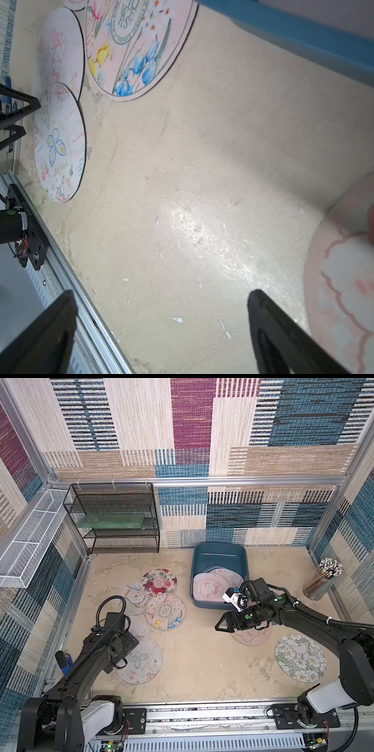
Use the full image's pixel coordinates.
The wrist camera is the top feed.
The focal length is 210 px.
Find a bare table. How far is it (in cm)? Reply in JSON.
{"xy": [191, 194], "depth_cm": 20.0}
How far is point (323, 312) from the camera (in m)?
0.141
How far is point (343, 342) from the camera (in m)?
0.135
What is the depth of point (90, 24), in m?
0.286
